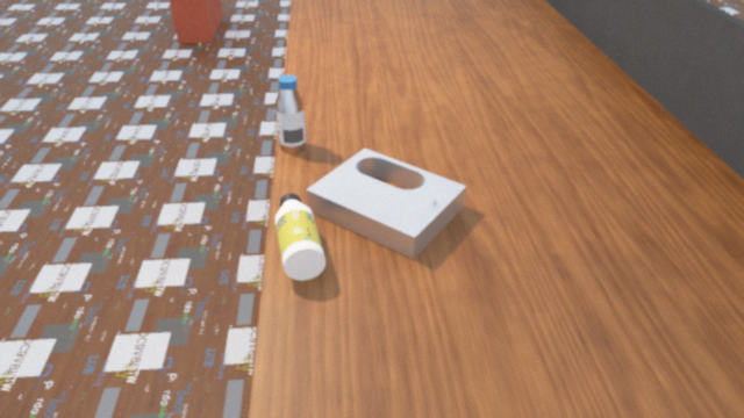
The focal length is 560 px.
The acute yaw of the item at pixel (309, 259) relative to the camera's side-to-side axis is 76 degrees.
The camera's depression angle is 37 degrees.
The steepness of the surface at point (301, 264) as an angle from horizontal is 90 degrees.
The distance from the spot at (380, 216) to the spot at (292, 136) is 10.5 inches.
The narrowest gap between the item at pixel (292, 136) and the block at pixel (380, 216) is 4.6 inches.
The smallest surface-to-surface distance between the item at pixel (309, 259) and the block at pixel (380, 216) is 0.5 inches.
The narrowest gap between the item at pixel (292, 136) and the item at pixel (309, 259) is 6.9 inches.
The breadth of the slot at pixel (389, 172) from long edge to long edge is 2.2 inches.
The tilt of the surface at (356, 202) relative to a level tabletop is 0 degrees.
